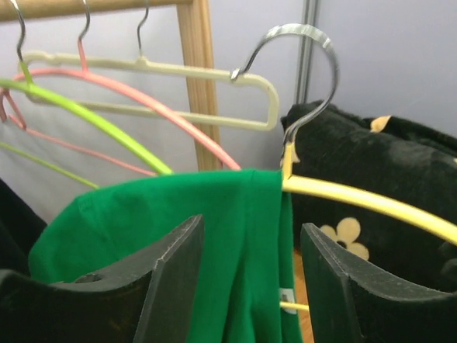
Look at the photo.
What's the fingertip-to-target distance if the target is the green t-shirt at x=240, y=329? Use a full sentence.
The gap from the gripper tips to the green t-shirt at x=240, y=329 is around 0.110 metres.
